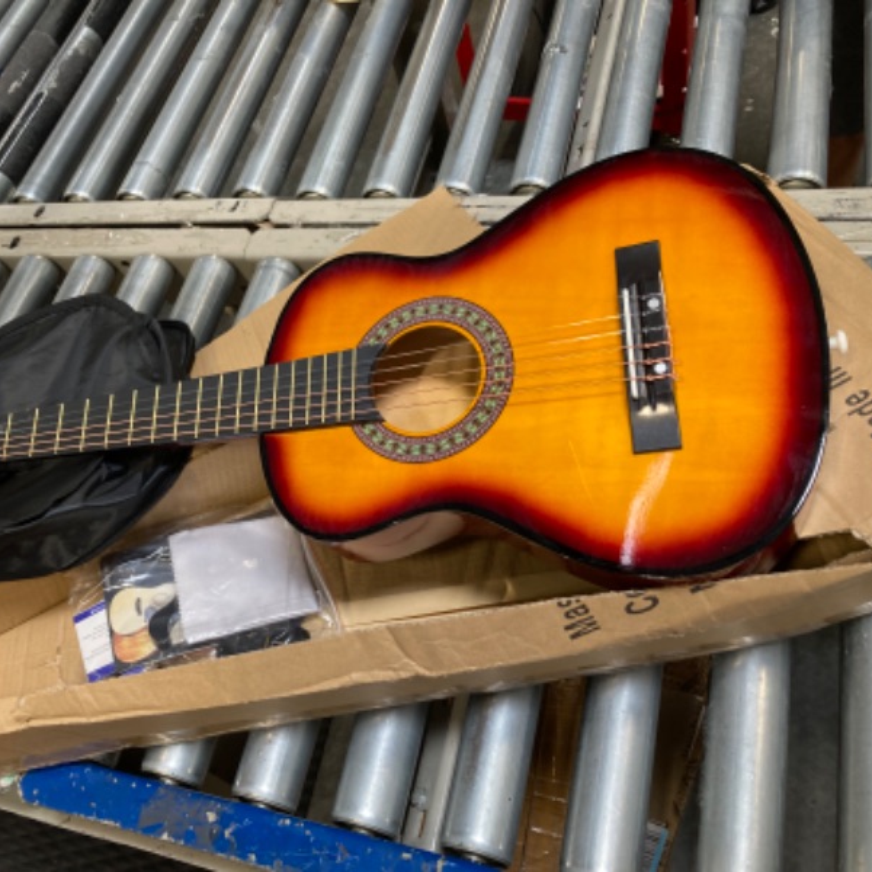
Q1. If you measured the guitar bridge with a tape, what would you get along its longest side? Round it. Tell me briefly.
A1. Estimated 18 centimetres.

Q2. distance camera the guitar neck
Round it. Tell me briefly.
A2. Roughly 131 centimetres from the viewpoint.

